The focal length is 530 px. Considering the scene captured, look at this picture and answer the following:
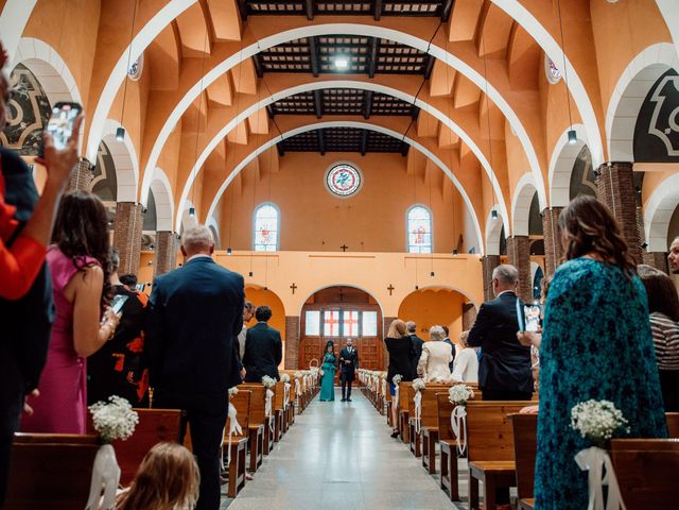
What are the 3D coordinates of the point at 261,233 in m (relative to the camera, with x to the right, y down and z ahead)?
(-3.33, -0.93, 22.78)

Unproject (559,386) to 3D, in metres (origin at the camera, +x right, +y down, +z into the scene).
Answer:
(0.80, 0.47, 1.94)

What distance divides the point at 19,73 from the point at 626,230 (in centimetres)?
1047

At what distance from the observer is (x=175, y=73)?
13055 mm

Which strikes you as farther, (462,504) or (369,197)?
(369,197)

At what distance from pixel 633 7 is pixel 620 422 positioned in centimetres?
927

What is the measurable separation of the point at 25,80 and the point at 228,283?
28.2ft

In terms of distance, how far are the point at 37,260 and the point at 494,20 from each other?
13.5 metres

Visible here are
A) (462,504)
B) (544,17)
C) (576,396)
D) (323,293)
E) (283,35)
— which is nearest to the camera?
(576,396)

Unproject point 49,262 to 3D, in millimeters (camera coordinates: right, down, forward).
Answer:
(-1078, 30, 1984)

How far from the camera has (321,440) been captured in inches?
290

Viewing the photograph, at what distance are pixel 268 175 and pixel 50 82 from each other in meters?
14.5

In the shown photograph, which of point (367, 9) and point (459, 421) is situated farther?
point (367, 9)

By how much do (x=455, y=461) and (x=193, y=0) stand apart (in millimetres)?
9513

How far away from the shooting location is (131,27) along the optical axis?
32.7ft

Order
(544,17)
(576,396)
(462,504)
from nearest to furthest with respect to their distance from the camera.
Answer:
(576,396), (462,504), (544,17)

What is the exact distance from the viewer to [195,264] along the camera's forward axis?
2793mm

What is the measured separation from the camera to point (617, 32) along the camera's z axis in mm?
9250

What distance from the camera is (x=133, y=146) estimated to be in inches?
486

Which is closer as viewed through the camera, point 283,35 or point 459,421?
point 459,421

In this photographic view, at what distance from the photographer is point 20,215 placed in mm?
1211

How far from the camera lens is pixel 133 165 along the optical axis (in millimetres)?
12375

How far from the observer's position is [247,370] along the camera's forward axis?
21.5ft
